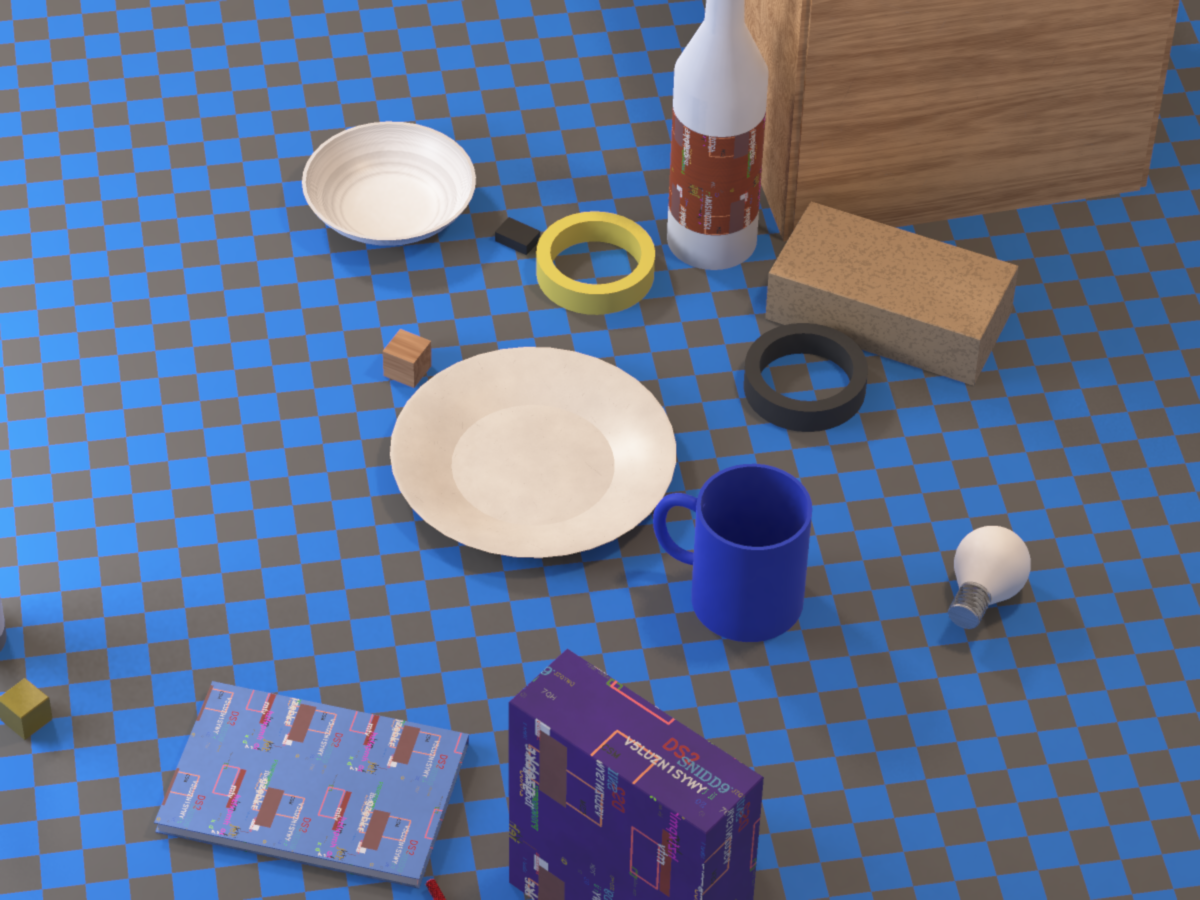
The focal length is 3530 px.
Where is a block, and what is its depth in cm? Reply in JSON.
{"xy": [517, 236], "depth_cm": 296.2}
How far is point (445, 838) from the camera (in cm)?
255.2
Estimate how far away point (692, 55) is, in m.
2.817
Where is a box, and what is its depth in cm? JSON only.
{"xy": [622, 797], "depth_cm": 234.6}
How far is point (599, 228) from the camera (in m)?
2.964
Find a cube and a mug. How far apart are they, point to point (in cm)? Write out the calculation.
Cube: pixel (407, 358), depth ≈ 283.8 cm
Mug: pixel (745, 550), depth ≈ 260.4 cm
Offset in the image plane ≈ 30.1 cm
Depth offset = 283.8 - 260.4 = 23.4 cm
Distance = √(offset in the image plane² + depth offset²) = √(30.1² + 23.4²) = 38.1 cm
